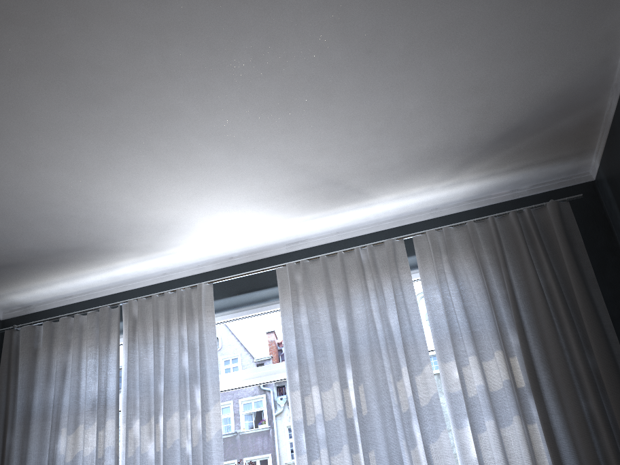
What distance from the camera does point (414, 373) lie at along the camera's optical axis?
3339 mm

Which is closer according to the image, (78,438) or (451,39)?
(451,39)

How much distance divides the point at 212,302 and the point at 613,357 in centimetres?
236

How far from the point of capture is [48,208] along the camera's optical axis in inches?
131

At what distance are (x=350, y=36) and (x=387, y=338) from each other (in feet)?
5.74

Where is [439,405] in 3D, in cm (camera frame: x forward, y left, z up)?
(329, -71, -94)

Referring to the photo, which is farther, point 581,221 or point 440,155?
point 581,221

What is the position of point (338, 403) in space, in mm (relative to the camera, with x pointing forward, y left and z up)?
(3441, -165, -975)

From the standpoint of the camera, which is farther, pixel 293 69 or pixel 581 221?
pixel 581 221

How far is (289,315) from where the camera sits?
3744 mm

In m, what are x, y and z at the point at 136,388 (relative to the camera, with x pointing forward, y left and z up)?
(3.83, 1.10, -0.99)

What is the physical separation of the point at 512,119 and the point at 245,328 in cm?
224

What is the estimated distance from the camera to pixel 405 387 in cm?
337

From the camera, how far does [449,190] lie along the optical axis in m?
3.73

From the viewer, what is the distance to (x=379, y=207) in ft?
12.5

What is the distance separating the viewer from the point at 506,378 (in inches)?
128

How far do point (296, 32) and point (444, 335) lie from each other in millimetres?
1905

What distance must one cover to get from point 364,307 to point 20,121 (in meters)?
2.09

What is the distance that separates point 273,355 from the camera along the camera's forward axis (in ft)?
13.4

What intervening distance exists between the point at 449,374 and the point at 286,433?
1165 mm

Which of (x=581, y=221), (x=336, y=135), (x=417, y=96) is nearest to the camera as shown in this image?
(x=417, y=96)

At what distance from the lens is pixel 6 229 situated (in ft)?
11.4

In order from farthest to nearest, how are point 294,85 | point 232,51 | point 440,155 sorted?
point 440,155 > point 294,85 > point 232,51
